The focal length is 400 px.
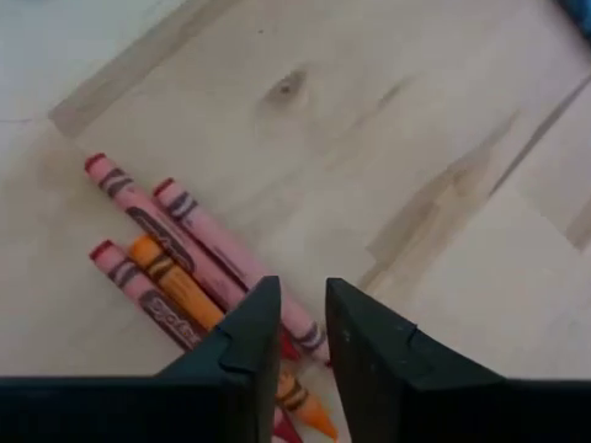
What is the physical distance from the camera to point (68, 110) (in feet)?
0.41

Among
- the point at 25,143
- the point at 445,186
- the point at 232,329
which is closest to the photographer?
the point at 232,329

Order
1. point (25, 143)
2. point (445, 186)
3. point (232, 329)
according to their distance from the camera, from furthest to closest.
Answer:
point (445, 186), point (25, 143), point (232, 329)

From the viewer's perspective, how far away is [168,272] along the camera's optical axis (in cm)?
12.3

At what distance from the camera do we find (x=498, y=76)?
16.7cm

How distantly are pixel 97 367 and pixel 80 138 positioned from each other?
0.07m

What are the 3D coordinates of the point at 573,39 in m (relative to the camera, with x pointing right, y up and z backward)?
(0.118, 0.077, -0.178)

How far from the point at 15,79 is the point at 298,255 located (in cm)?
11.0

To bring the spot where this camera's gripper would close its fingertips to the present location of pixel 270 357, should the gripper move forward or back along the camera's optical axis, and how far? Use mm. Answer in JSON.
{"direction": "back", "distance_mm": 44}

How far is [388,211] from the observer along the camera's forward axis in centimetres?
15.0

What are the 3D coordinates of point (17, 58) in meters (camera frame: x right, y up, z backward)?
(-0.091, 0.054, -0.124)

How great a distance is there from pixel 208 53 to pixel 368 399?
0.12 metres

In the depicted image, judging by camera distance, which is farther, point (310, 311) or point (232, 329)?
point (310, 311)

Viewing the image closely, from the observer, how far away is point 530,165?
0.17m

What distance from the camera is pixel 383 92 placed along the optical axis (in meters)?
0.15

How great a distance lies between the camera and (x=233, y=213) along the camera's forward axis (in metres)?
0.14

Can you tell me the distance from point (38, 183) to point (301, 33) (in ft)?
0.35

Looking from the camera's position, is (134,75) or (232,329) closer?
(232,329)

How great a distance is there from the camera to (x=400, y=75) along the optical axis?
0.16m

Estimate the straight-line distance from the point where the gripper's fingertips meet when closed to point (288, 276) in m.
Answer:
0.03

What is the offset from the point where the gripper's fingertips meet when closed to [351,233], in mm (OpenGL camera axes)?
(17, 16, -36)

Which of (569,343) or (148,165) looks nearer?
(148,165)

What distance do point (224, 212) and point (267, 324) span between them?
0.07m

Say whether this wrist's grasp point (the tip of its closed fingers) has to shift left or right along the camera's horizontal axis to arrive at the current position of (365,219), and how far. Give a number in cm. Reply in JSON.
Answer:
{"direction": "right", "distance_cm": 2.3}

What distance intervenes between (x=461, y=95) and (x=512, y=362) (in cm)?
10.5

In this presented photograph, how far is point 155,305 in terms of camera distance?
4.78 inches

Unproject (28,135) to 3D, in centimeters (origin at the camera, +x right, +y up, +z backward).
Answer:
(-8.6, 2.8, -12.3)
